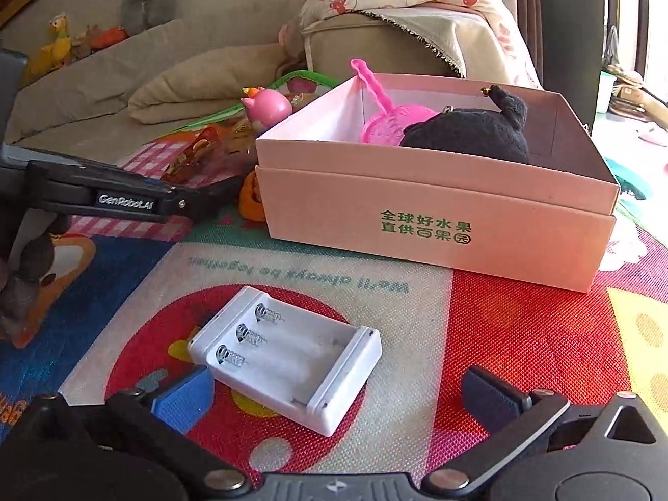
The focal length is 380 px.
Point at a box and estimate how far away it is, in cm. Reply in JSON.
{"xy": [541, 225], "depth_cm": 16.4}
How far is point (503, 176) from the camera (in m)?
0.16
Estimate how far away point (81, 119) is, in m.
1.26
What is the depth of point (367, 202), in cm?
19.5
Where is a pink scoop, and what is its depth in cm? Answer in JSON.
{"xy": [385, 128], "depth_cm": 26.6}
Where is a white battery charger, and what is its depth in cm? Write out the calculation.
Location: (300, 363)
Edges: (257, 402), (305, 309)
Apparent span = sqrt((305 - 257)^2 + (402 - 309)^2) = 105 px
Real span: about 4.1 cm
Depth = focal length * real span / apparent span = 380 * 4.1 / 105 = 14.8 cm
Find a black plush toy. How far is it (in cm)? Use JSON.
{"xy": [484, 133], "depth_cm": 19.3}
